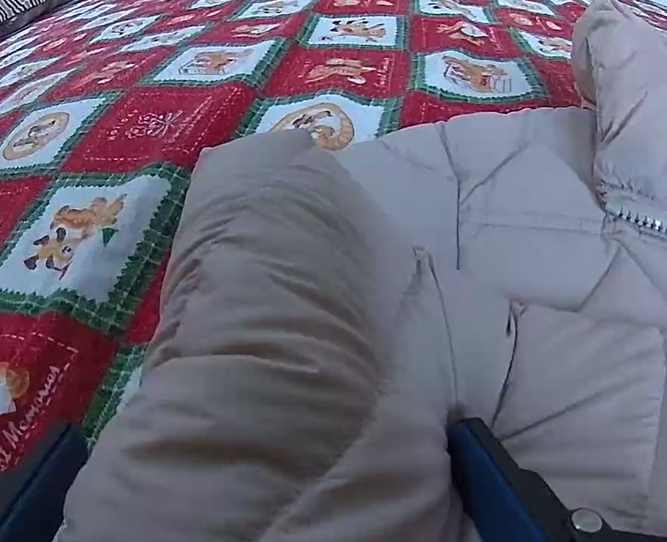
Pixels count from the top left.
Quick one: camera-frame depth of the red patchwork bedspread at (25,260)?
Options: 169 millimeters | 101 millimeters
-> 169 millimeters
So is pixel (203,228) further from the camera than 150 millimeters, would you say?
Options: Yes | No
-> No
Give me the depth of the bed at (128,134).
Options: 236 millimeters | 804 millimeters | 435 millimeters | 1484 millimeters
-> 236 millimeters
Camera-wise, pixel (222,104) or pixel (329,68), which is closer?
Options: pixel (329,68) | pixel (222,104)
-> pixel (222,104)
